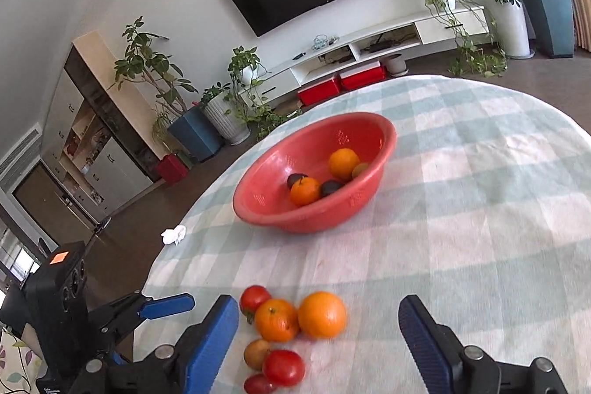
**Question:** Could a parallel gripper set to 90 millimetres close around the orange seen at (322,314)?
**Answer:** Yes

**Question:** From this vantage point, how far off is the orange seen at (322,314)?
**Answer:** 183 millimetres

